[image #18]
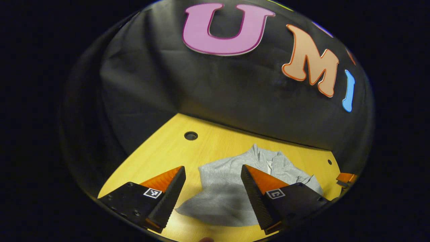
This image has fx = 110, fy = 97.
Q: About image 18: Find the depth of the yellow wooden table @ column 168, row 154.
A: 306 millimeters.
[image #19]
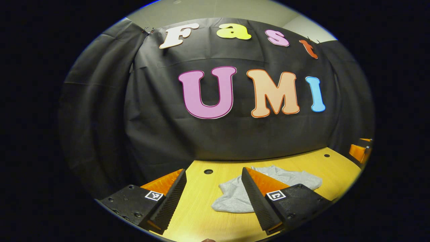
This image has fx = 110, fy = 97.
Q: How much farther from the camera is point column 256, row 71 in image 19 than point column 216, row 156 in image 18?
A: 143 millimeters.
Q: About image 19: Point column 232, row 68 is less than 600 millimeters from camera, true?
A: Yes.
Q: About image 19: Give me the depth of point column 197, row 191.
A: 405 millimeters.
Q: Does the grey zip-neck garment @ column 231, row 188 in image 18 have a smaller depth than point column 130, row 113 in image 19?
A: Yes.
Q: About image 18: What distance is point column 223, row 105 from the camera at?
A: 364 millimeters.
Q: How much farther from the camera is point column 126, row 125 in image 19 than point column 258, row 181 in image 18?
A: 422 millimeters.
